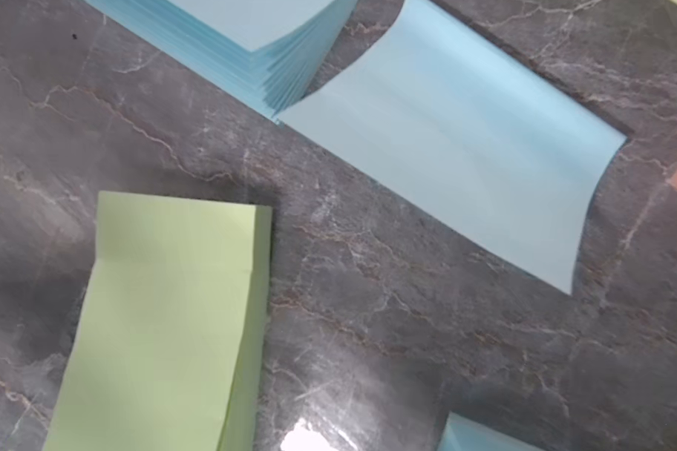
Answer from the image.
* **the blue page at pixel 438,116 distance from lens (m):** 0.15
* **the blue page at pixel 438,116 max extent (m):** 0.08
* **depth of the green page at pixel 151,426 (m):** 0.15
